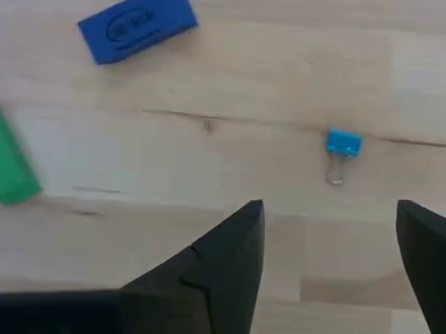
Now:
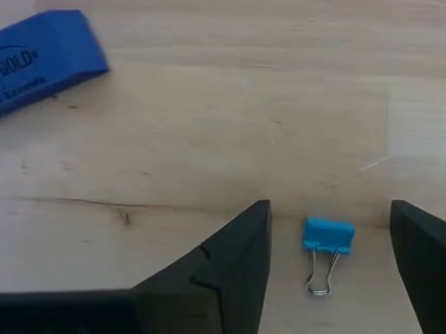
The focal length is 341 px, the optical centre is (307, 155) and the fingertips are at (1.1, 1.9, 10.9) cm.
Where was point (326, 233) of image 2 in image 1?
[342, 140]
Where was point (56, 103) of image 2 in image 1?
[164, 46]
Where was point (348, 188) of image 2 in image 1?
[360, 111]
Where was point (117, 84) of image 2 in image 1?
[204, 33]
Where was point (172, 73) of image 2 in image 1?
[241, 27]
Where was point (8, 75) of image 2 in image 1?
[137, 28]
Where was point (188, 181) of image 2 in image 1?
[251, 103]
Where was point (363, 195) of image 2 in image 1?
[371, 116]
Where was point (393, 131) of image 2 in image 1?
[394, 71]
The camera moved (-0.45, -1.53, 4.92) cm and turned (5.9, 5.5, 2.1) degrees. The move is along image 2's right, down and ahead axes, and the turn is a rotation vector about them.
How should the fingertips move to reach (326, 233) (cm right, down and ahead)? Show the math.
In image 1: (342, 140)
Lens distortion: small
With the camera's turn undone = (342, 140) rotated by (-5.9, -5.5, -2.1) degrees = (309, 174)
Parallax in y = 174 - 233 = -59 px
Pixels from centre = 174 - 155 = 19 px
Depth = (focal length × move down - pixels from centre × move ahead) / parallax = (341 × (-1.53) - 19 × 4.92) / (-59) = (-521.73 - 93.48) / (-59) = -615.21 / (-59) = 10.4 cm
Right of the camera = (x - centre x) × depth / focal length = (326 - 307) × 10.4 / 341 = 0.6 cm
Down from the camera = (y - centre y) × depth / focal length = (233 - 155) × 10.4 / 341 = 2.4 cm
From the fingertips = (right, down, depth) - fingertips = (0.6, 2.4, 10.4) - (1.1, 1.9, 10.9) = (-0.5, 0.5, -0.5) cm
Between the fingers? yes
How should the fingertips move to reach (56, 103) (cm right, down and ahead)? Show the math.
In image 1: (164, 46)
Lens distortion: small
With the camera's turn undone = (164, 46) rotated by (-5.9, -5.5, -2.1) degrees = (125, 85)
Parallax in x = 125 - 56 = 69 px
Pixels from centre = 125 - 307 = -182 px
Depth = (focal length × move right - pixels from centre × move ahead) / parallax = (341 × (-0.45) - (-182) × 4.92) / 69 = (-153.45 - (-895.44)) / 69 = 741.99 / 69 = 10.8 cm
Right of the camera ≈ -8.1 cm
Down from the camera ≈ -1.7 cm
From the fingertips = (right, down, depth) - fingertips = (-8.1, -1.7, 10.8) - (1.1, 1.9, 10.9) = (-9.2, -3.6, -0.1) cm
Between the fingers? no
